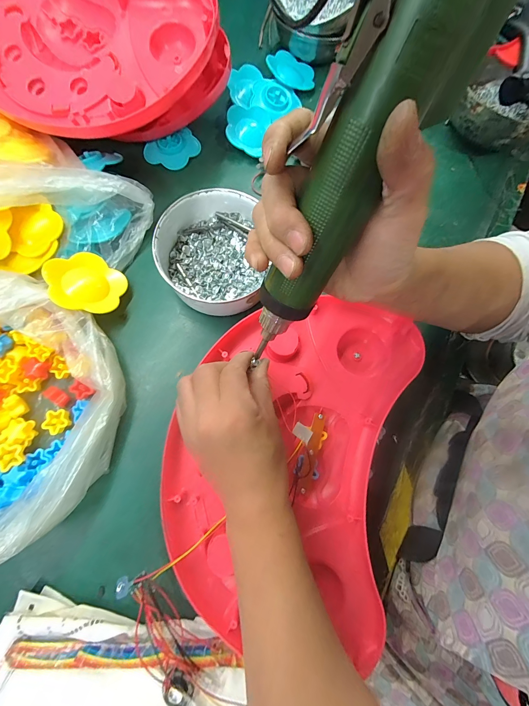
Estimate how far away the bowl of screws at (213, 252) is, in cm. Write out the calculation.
Endpoints: (209, 188), (209, 315)
Real size: about 15.4 cm
Apparent size = 315 - 188 = 127 px
Focal length: about 280 px
Depth = focal length * real size / apparent size = 280 * 15.4 / 127 = 34.0 cm
